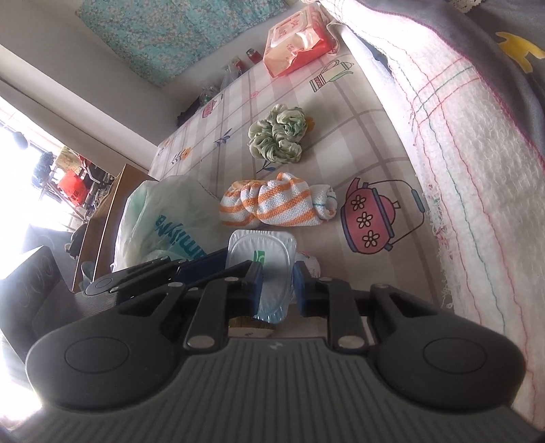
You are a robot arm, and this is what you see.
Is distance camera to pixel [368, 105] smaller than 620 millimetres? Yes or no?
Yes

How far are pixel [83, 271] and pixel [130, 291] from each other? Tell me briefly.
About 473 millimetres.

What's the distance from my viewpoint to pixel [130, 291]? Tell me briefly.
Its depth is about 172 millimetres.

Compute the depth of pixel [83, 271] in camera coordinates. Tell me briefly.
About 476 millimetres.

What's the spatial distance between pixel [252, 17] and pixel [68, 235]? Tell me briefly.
My estimate is 2549 millimetres.

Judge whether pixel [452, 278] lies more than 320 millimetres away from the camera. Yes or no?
No

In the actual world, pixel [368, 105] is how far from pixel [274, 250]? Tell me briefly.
About 212 millimetres, straight-line.

